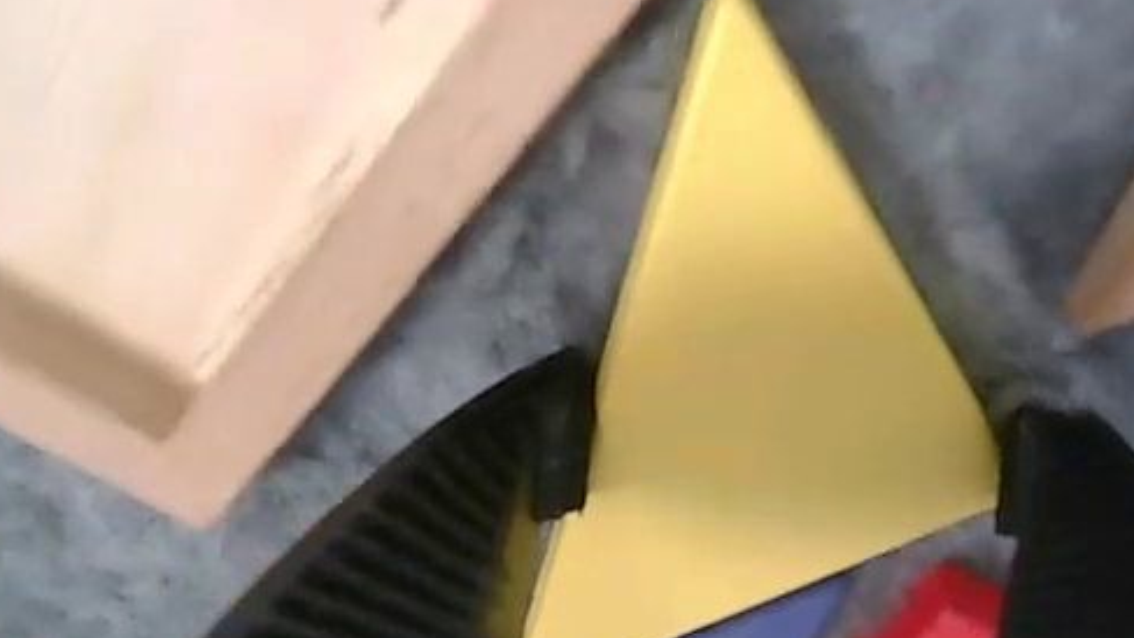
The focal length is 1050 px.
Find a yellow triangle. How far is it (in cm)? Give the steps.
Position in the image: (795, 427)
Edge pixels: (613, 329), (988, 432)
Span in the image = sqrt((988 - 613)**2 + (432 - 329)**2) = 389 px
Real span ~ 4.2 cm
Depth = focal length * real span / span in the image = 1050 * 4.2 / 389 = 11.3 cm
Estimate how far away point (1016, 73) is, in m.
0.099
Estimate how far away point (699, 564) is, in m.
0.124
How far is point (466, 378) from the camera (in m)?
0.121
